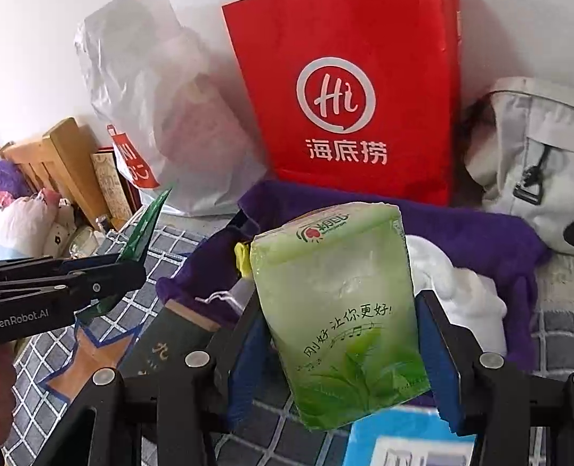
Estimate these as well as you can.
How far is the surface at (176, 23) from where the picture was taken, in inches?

12.5 inches

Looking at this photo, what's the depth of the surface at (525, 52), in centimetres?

26.6 centimetres

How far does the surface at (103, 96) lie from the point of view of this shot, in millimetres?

341 millimetres

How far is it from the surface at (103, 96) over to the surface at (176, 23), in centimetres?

12.7 centimetres

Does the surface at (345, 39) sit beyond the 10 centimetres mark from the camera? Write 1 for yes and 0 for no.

1

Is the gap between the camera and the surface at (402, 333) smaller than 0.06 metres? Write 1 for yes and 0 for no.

0

